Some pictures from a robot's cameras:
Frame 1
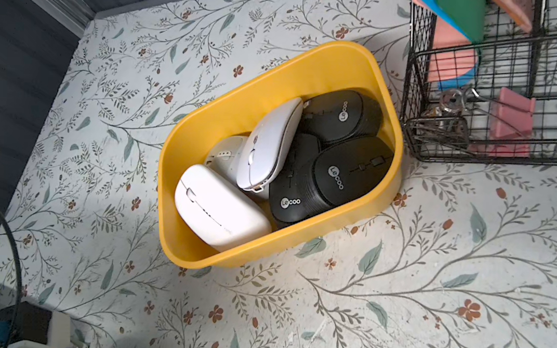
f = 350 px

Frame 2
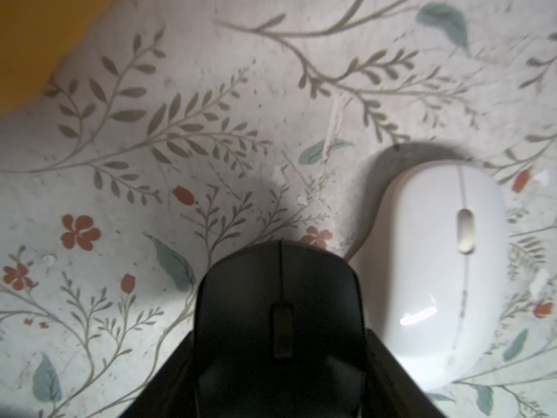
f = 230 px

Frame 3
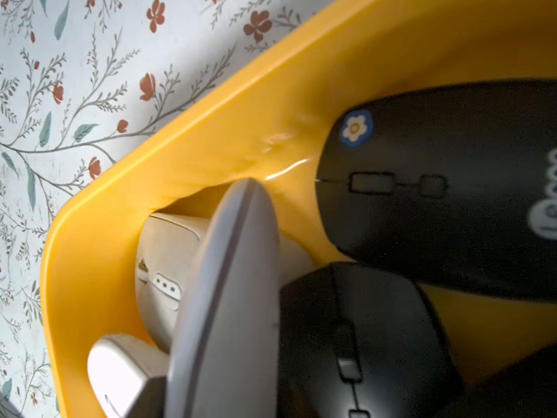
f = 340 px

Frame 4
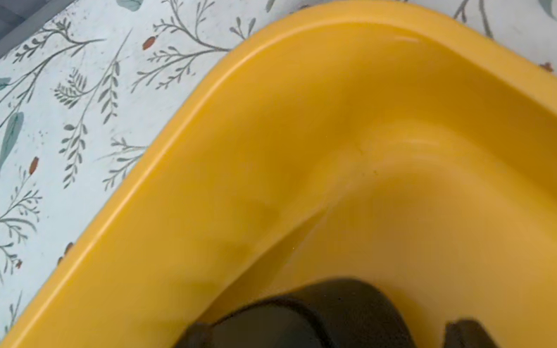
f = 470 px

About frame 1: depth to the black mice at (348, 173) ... 11.8 inches
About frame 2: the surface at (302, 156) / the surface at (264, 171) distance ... 0.6 inches
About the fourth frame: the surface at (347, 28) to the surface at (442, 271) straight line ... 2.9 inches
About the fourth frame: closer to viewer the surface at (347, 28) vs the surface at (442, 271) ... The surface at (347, 28)
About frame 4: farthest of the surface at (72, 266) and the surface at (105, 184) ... The surface at (105, 184)
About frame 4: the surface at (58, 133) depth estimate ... 10.3 inches
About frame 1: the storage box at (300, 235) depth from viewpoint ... 12.0 inches
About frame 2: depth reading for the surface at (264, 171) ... 3.9 inches
